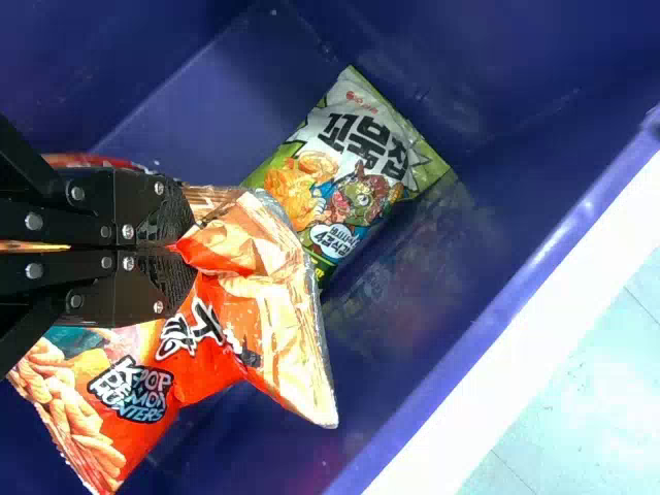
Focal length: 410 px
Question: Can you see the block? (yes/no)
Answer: No.

